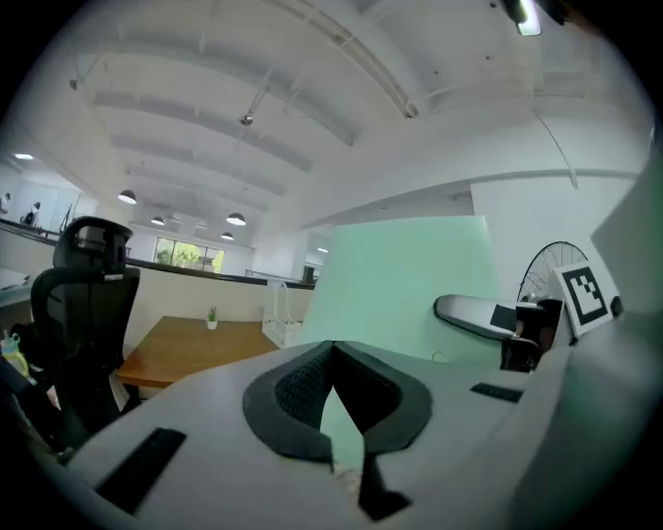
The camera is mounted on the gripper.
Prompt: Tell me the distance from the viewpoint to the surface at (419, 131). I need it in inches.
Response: 57.8 in

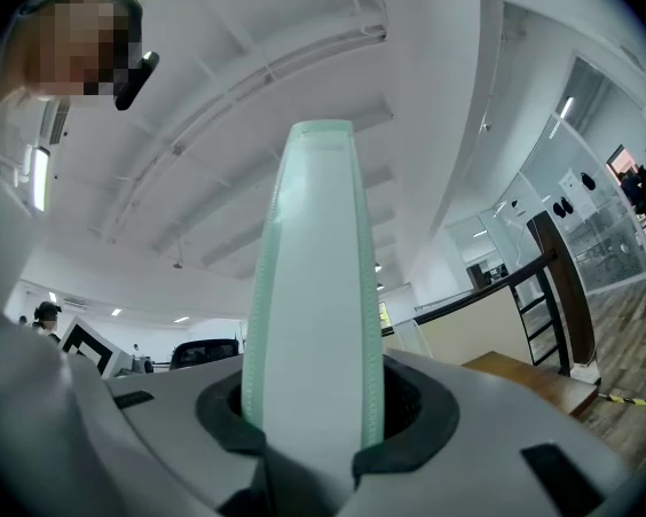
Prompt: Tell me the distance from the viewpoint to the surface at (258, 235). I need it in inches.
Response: 161.6 in

